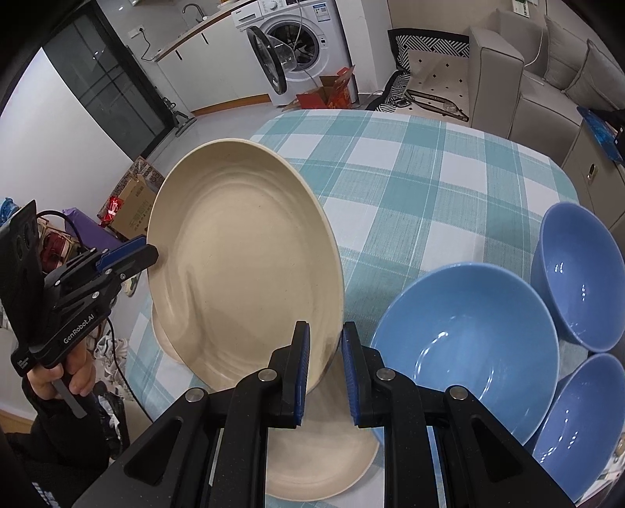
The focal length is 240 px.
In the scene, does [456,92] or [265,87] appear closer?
[456,92]

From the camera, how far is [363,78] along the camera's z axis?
38.31 inches

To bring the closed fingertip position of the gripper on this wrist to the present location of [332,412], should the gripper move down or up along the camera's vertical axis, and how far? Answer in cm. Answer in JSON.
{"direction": "down", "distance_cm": 10.0}

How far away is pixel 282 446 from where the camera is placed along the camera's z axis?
20.3 centimetres

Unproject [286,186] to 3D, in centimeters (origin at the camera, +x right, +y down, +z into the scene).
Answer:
(-2.2, -4.9, 13.1)

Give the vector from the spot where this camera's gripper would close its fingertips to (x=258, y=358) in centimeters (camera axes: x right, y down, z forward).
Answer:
(-4.9, 2.7, 3.4)

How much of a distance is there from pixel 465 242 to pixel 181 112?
2577 mm

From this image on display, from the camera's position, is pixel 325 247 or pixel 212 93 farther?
pixel 212 93

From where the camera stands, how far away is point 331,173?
34.5cm

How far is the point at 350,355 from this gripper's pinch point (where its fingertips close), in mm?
39

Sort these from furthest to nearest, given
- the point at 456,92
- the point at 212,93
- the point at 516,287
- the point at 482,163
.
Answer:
the point at 212,93
the point at 456,92
the point at 482,163
the point at 516,287

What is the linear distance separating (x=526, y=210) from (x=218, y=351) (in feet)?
1.332

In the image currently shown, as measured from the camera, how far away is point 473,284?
0.542ft

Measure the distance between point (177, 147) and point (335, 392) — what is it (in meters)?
2.236

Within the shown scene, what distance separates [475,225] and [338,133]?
11.19 inches

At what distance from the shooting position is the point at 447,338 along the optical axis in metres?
0.200

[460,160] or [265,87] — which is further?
[265,87]

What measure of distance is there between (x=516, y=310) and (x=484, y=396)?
3.34 inches

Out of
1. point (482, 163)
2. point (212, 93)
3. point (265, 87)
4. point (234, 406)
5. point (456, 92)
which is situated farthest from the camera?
point (212, 93)

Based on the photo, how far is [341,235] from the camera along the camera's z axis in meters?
0.295

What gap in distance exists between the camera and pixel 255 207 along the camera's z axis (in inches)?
5.89

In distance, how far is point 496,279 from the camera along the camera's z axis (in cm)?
15.2

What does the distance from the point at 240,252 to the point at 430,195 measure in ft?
0.829

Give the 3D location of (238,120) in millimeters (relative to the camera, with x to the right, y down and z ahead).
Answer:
(-632, -1119, 1441)

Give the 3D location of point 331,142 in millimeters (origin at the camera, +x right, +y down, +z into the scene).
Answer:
(14, -226, 378)

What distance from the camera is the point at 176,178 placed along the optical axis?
0.148 meters

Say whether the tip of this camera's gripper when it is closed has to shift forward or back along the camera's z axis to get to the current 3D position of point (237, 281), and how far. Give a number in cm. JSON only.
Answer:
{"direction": "forward", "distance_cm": 3.3}
